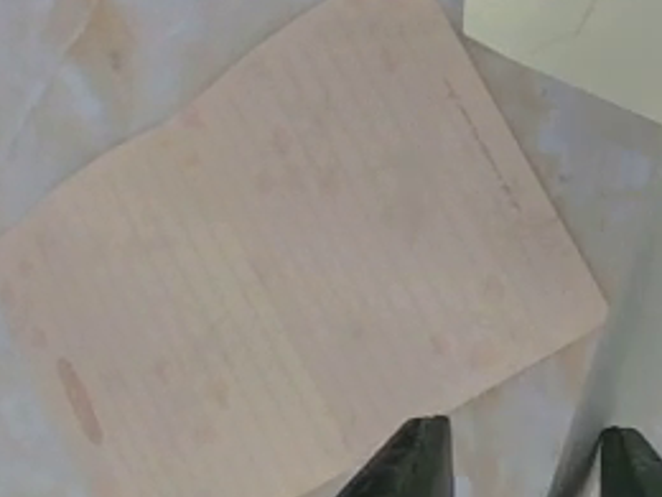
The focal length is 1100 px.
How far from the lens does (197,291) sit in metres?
0.40

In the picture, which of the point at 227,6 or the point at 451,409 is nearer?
the point at 451,409

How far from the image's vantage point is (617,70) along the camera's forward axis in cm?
33.9

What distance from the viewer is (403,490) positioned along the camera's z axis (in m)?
0.11

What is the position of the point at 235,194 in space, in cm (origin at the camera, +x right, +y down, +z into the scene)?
(-3.1, -1.8, 39.5)

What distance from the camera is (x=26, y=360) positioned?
434 millimetres

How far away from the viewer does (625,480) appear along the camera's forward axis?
11.4 centimetres

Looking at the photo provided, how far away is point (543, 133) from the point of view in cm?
35.0

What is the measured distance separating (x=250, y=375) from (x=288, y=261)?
0.04 metres

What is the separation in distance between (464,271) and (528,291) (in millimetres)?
22

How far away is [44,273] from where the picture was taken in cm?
43.0

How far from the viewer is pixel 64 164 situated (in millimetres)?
429

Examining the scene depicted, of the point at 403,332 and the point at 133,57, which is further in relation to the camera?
the point at 133,57

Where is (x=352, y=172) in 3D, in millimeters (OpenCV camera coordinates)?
(9, -25, 375)

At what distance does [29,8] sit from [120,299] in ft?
0.38

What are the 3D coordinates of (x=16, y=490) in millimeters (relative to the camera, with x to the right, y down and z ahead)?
(-117, 92, 436)

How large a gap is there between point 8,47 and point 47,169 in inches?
1.91

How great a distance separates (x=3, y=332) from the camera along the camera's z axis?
44.0 centimetres

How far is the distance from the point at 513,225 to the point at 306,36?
0.318 feet

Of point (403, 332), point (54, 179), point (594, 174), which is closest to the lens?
point (594, 174)

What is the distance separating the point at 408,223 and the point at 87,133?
131 millimetres

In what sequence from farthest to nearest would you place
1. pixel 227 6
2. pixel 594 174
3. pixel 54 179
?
pixel 54 179 → pixel 227 6 → pixel 594 174

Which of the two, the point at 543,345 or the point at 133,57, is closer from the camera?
the point at 543,345
